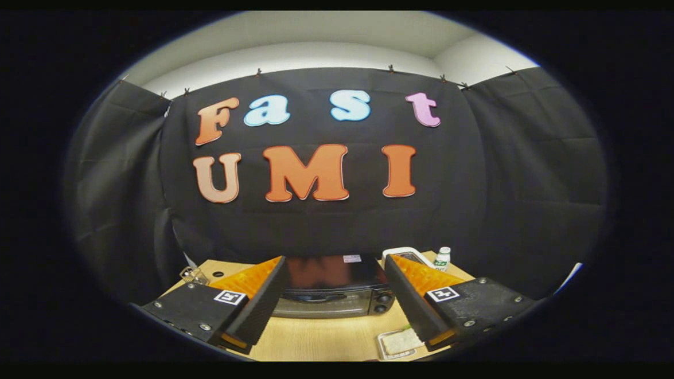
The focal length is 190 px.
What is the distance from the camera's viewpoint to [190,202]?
29.30 inches

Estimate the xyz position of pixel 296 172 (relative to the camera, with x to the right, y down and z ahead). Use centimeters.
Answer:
(-17.0, -8.0, 76.8)

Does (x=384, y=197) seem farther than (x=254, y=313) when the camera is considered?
Yes

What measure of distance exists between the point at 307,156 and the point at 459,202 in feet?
2.622

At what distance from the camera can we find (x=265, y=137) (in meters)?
0.755

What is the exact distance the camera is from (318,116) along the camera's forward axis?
2.518ft

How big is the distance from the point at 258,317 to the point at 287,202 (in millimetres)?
724

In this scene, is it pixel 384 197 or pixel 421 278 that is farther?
pixel 384 197

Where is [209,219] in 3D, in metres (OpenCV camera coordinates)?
(-0.628, 0.168, 0.761)

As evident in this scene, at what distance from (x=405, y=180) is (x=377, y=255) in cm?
40.8

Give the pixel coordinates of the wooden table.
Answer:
(319,338)

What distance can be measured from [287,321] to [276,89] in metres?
1.058

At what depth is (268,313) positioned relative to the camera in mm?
82

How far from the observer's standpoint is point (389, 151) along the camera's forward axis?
31.23 inches

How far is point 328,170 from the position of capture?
0.776 metres

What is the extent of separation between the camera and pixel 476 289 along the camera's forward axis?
0.202 feet

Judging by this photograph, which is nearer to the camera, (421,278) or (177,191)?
(421,278)

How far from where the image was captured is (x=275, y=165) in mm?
761
